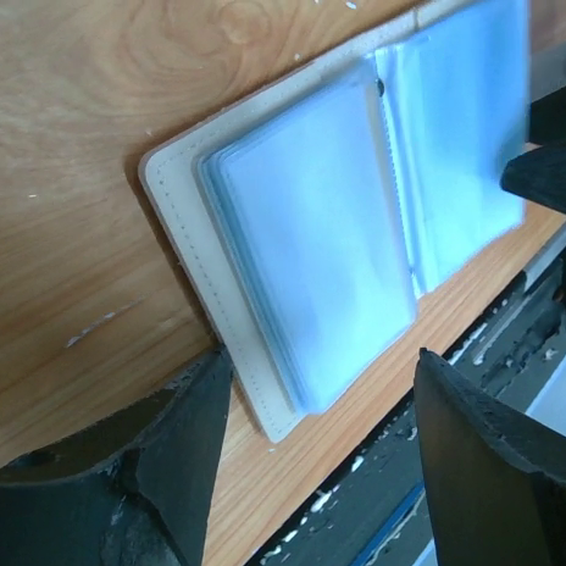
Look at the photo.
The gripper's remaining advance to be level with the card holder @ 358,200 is 4.2 cm.
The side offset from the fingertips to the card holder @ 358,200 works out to 1.1 cm right.
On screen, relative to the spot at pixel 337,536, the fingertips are higher.
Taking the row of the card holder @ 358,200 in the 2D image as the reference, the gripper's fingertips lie below it.
